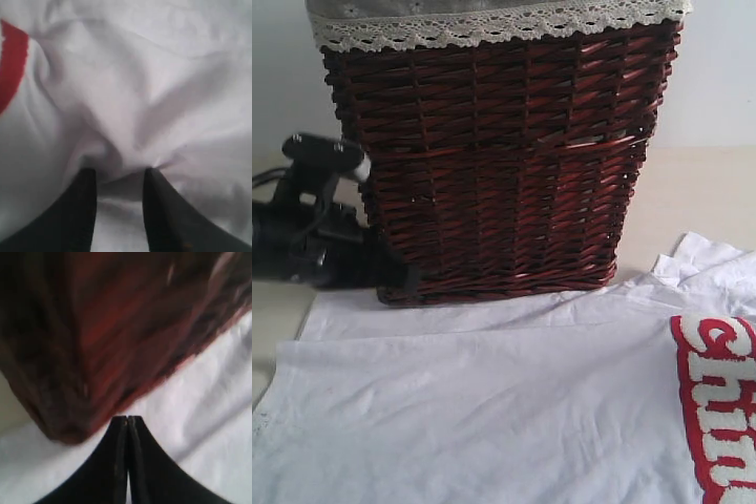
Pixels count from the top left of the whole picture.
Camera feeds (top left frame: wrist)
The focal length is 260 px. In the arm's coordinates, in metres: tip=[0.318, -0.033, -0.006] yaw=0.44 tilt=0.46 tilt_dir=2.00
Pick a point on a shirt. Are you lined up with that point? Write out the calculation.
Shirt: at (161, 78)
Spot straight below the gripper: (122, 187)
Error right in the image ≈ 0.018 m
Error up in the image ≈ 0.052 m
Image right, in the arm's axes = (cos(yaw), sin(yaw)) = (cos(0.44), sin(0.44)) = (0.905, 0.426)
Image up, in the arm's axes = (-sin(yaw), cos(yaw)) = (-0.426, 0.905)
Move = error right × image right + error up × image up = 0.018 × (0.905, 0.426) + 0.052 × (-0.426, 0.905) = (-0.006, 0.055) m
Goal = tip + move = (0.318, -0.033) + (-0.006, 0.055) = (0.312, 0.022) m
Distance to move = √((-0.006)² + 0.055²) = 0.055 m
Lined up (within 0.02 m)? 0.055 ≥ 0.02, so no
